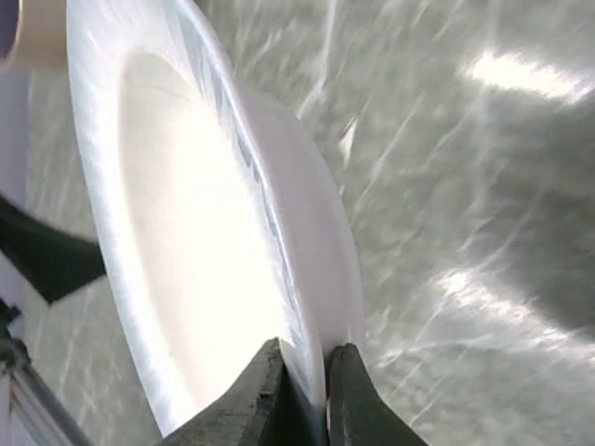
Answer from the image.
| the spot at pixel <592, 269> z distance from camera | 259 mm |
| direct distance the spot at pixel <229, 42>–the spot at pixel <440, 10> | 176 mm |
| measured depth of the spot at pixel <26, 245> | 398 mm |
